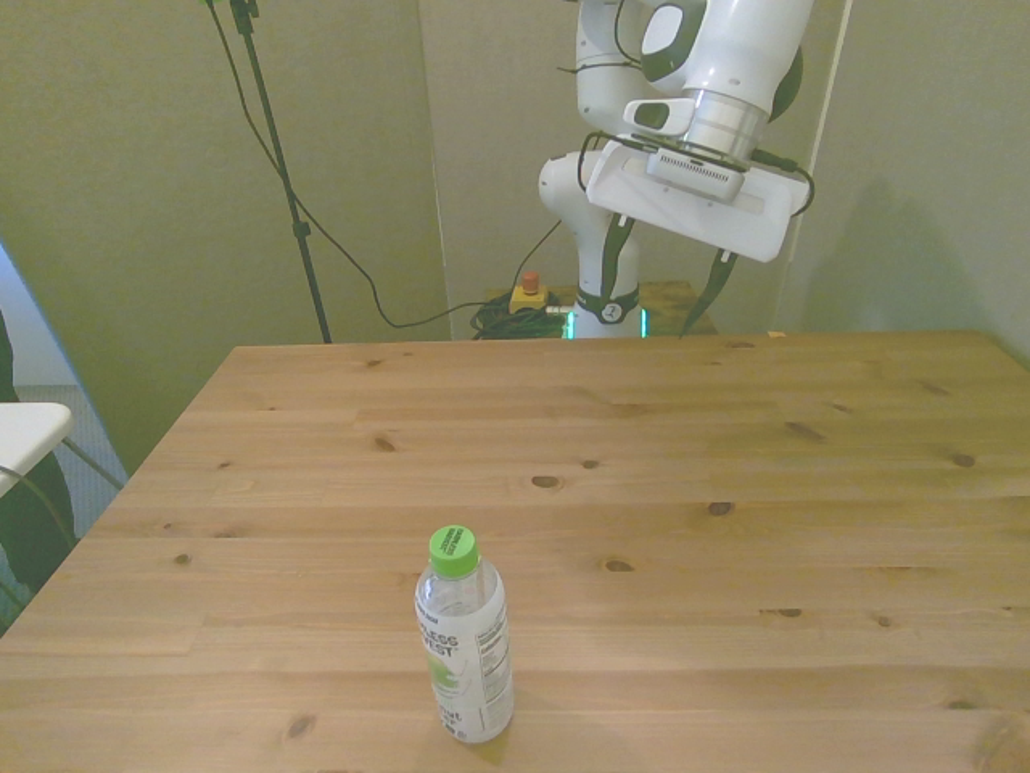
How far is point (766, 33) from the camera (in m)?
0.537
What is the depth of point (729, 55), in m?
0.550
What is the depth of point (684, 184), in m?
0.609
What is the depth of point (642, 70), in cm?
64.8
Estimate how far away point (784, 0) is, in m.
0.530
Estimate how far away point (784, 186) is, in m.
0.581
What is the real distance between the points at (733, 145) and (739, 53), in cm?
7.5
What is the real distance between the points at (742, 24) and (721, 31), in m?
0.018
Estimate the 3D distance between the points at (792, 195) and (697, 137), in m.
0.104
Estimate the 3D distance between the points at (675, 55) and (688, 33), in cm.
2.1
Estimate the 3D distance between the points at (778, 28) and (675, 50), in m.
0.094
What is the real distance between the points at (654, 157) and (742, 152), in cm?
8.1
